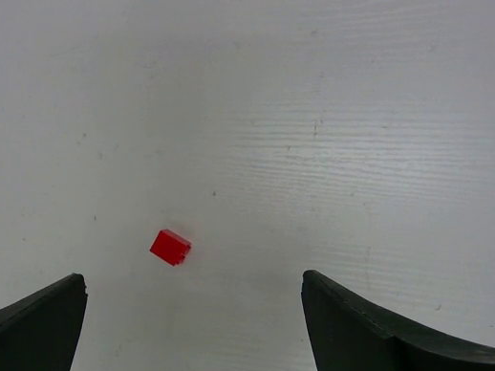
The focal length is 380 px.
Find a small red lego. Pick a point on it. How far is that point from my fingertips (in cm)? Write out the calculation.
Where the fingertips would meet: pixel (193, 281), depth ≈ 14.9 cm
Small red lego: pixel (171, 248), depth ≈ 24.5 cm
Ahead = object depth − fingertip depth = 24.5 − 14.9 = 9.6 cm
Right of the fingertips ≈ -1.7 cm
Down from the fingertips ≈ -0.9 cm
Distance = √(ahead² + right² + down²) = √(9.6² + (-1.7)² + (-0.9)²) = 9.8 cm
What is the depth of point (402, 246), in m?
0.230
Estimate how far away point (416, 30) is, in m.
0.221
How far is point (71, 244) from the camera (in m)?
0.274
